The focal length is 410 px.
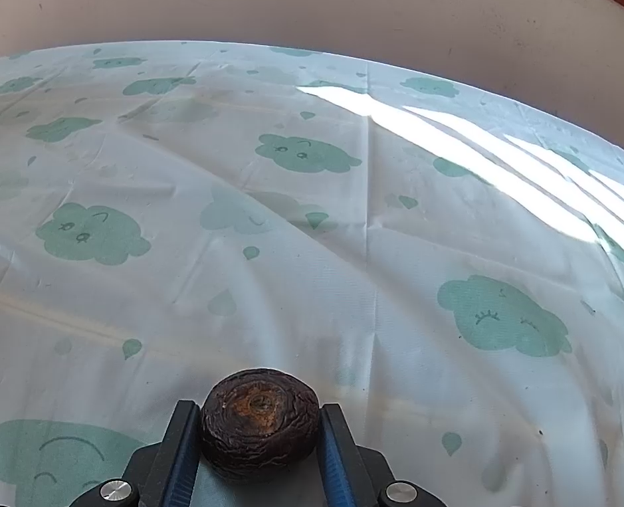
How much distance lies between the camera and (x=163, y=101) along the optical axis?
29.9 cm

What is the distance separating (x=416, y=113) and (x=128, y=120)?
0.772ft

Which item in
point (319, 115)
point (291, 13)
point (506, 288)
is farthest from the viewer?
point (291, 13)

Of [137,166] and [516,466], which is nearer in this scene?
[516,466]

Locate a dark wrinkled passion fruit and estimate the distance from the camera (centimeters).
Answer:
(259, 423), 10.2 centimeters

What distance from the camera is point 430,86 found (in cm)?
40.8

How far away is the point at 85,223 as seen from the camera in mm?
183

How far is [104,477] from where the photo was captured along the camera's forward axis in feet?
0.324

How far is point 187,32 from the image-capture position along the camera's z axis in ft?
2.121

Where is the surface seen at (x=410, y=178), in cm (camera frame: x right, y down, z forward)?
(6.1, -4.7, 24.7)

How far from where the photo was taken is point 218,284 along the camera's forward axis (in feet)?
0.535

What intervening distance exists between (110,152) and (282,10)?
51.8 cm

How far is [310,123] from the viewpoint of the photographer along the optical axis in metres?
0.288

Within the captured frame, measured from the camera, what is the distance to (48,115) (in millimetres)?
281

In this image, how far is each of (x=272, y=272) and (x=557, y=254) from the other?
17.2cm

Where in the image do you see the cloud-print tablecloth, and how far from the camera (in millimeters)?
(321, 257), 181 millimeters

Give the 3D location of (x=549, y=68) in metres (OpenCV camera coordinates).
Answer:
(0.421, -0.333, 0.578)

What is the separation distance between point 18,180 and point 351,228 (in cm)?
20.5

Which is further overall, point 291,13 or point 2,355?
point 291,13
